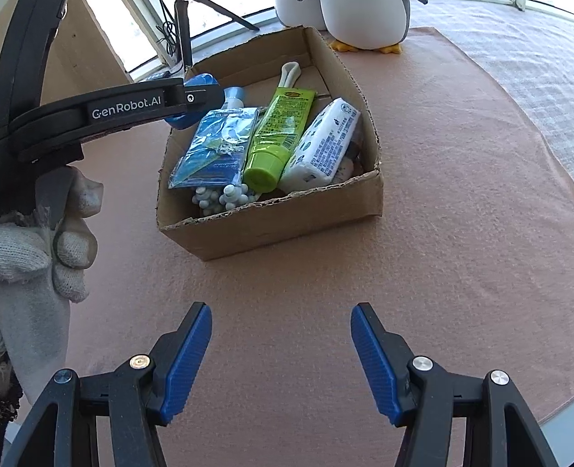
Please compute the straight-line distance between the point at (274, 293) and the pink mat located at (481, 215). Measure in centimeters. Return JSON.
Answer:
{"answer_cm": 18.1}
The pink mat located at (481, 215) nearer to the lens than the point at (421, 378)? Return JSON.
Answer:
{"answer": false}
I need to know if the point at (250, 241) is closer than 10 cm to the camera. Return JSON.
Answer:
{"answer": false}
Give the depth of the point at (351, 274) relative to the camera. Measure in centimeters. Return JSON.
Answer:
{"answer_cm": 20.0}
